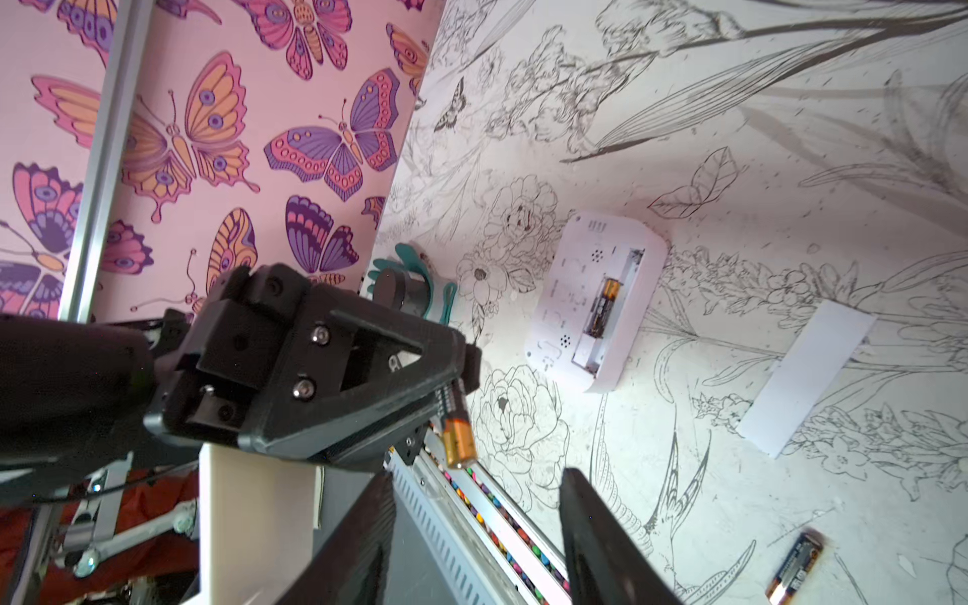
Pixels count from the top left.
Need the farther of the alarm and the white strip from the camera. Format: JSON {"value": "alarm"}
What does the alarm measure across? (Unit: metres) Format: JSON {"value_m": 0.086}
